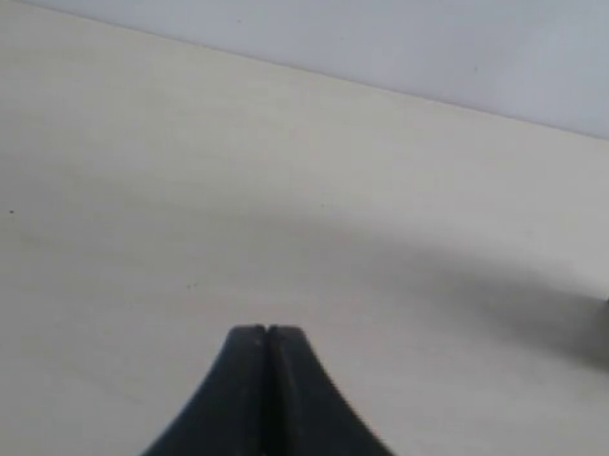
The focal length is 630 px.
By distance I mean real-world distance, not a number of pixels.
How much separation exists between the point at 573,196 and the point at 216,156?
1.097 ft

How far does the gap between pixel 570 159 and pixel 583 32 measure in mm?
127

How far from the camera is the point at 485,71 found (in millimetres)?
683

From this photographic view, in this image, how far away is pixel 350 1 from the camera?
25.03 inches

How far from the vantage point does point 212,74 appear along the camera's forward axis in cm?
62.3

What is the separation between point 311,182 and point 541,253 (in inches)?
7.40

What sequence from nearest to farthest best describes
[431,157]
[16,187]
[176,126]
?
[16,187], [176,126], [431,157]

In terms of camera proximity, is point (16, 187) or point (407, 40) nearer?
point (16, 187)

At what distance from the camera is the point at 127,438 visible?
29.7cm

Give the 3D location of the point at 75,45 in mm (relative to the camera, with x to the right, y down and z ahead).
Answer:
(-221, -176, 597)

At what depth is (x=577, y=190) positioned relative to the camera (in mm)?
619

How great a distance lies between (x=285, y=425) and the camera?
0.08 m

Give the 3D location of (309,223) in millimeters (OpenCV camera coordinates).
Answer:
(3, -3, 466)

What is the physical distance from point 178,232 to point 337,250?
0.11m

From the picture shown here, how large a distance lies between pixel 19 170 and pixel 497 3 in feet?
1.56

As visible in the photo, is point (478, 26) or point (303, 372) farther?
point (478, 26)

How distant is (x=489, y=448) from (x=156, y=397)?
17.7 cm

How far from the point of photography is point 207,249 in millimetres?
414

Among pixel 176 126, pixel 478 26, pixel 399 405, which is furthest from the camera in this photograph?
pixel 478 26

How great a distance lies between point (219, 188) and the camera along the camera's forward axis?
473mm

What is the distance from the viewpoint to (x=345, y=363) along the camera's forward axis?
0.37 m

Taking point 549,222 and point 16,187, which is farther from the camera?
point 549,222

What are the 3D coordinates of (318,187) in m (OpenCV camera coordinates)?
(0.011, -0.033, 0.507)
